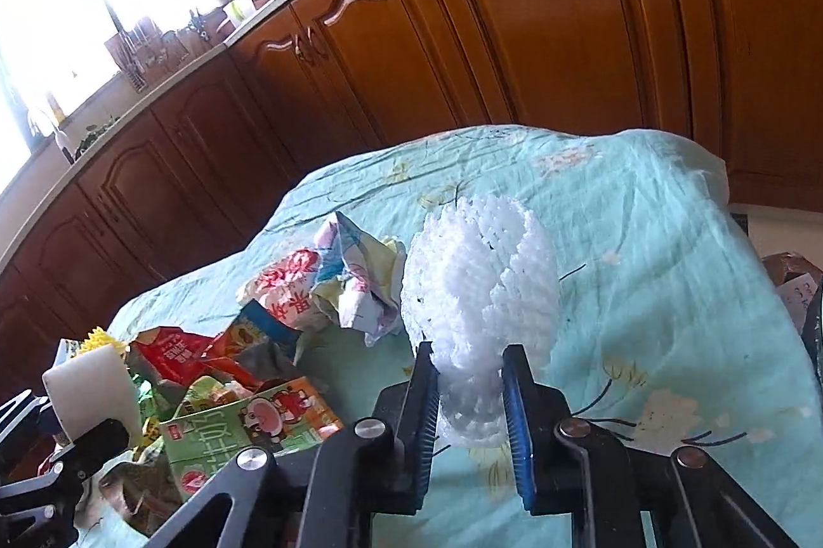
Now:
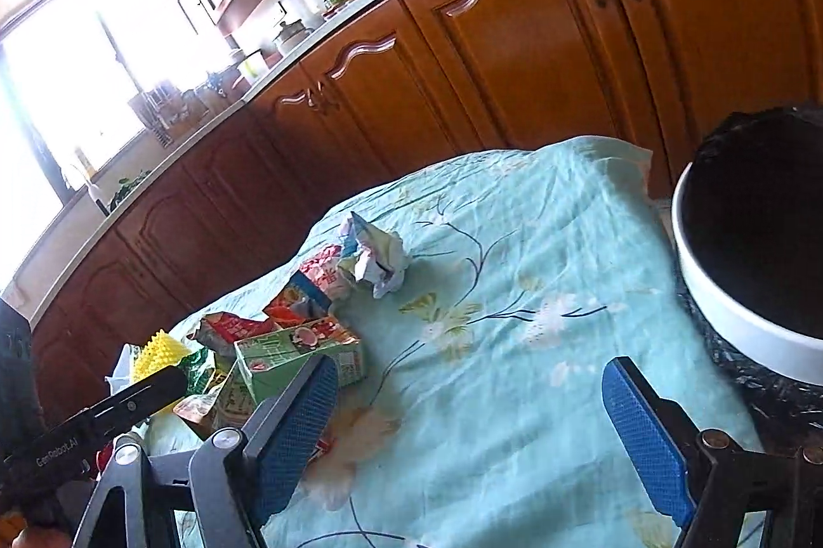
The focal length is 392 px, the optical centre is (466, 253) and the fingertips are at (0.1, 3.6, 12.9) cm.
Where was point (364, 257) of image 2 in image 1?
[353, 288]
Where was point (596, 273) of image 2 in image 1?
[723, 368]
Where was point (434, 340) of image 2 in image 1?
[469, 446]
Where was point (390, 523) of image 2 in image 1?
out of view
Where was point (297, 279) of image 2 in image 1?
[252, 310]
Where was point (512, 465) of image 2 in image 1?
out of view
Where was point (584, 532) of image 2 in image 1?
out of view
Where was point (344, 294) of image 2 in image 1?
[320, 323]
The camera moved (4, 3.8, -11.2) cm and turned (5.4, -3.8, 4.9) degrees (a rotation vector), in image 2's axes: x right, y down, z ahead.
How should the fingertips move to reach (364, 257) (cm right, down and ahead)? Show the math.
In image 1: (353, 288)
Lens distortion: small
Without the rotation = (353, 288) rotated by (-5.4, 3.8, -4.9) degrees = (384, 333)
Shift in y = 333 - 257 = 76 px
Pixels from centre = 333 - 253 = 80 px
Depth = (focal length * move down - pixels from centre * move ahead) / shift = (392 * 3.8 - 80 * (-11.2)) / 76 = (1489.6 - (-896)) / 76 = 2385.6 / 76 = 31.4 cm
Right of the camera ~ -8.4 cm
Down from the camera ~ 0.3 cm
From the fingertips = (right, down, depth) - fingertips = (-8.4, 0.3, 31.4) - (0.1, 3.6, 12.9) = (-8.5, -3.3, 18.5) cm
Between the fingers? no
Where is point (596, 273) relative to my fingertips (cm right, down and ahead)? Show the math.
In image 1: (723, 368)
Lens distortion: too large to triangulate
Depth by eye ~ 23.3 cm
Right of the camera ~ 8.0 cm
Down from the camera ~ 1.2 cm
From the fingertips = (right, down, depth) - fingertips = (8.0, 1.2, 23.3) - (0.1, 3.6, 12.9) = (7.9, -2.4, 10.4) cm
Between the fingers? no
